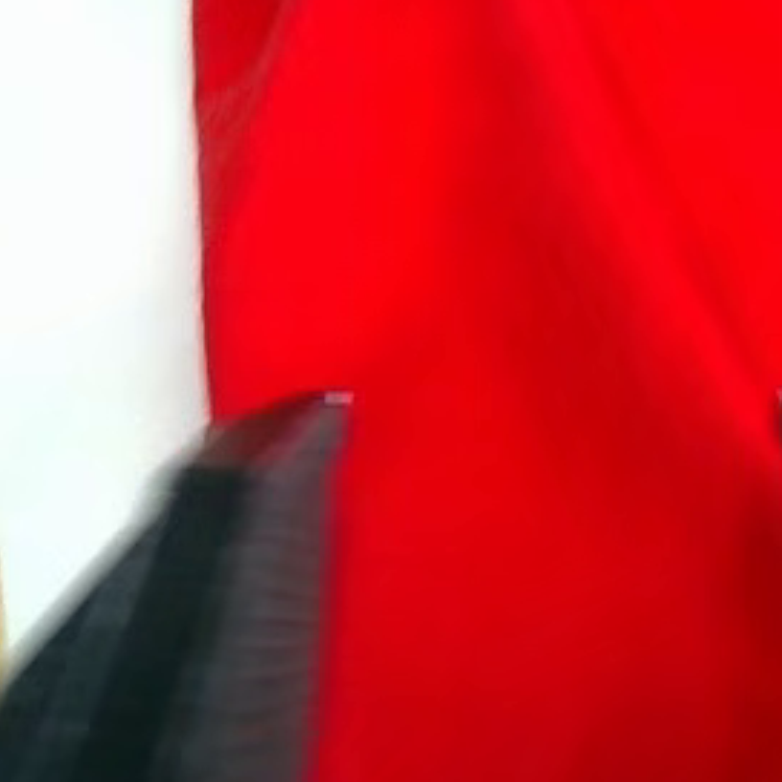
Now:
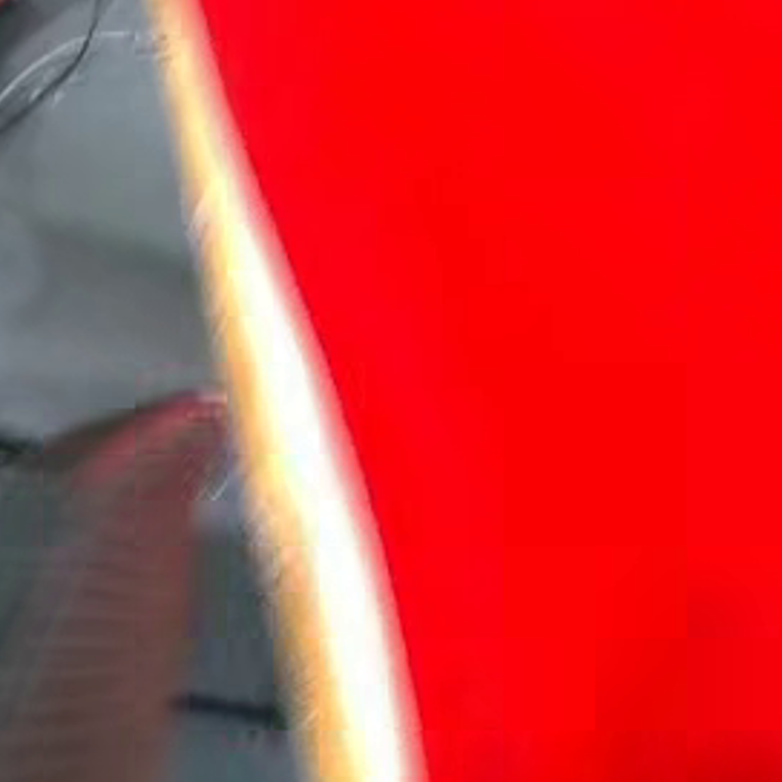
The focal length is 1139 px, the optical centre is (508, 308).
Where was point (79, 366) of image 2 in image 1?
out of view
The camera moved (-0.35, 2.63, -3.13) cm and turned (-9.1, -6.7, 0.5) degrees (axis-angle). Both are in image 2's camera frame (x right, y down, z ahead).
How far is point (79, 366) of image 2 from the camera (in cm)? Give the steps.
Match in image 1: out of view, so can't triangulate
Depth by eye ≈ 40.0 cm
